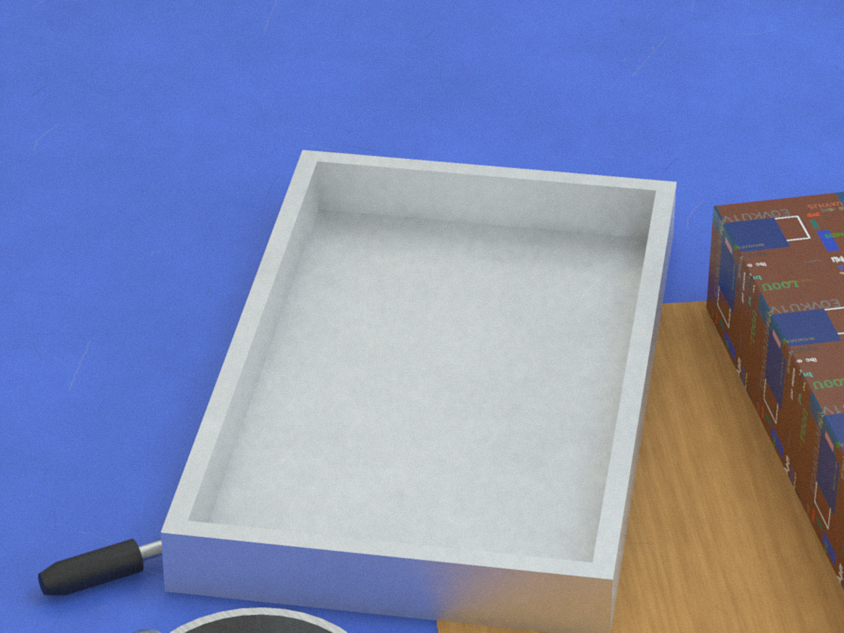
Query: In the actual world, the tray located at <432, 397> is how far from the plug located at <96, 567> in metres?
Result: Around 0.161 metres.
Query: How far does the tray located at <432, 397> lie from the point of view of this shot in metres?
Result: Around 1.080 metres.
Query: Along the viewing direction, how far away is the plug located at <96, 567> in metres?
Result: Around 0.988 metres.
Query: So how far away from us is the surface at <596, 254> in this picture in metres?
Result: Around 1.161 metres.
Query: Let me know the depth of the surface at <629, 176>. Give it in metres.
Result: Around 1.218 metres.
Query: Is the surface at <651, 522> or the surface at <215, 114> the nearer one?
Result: The surface at <651, 522>.
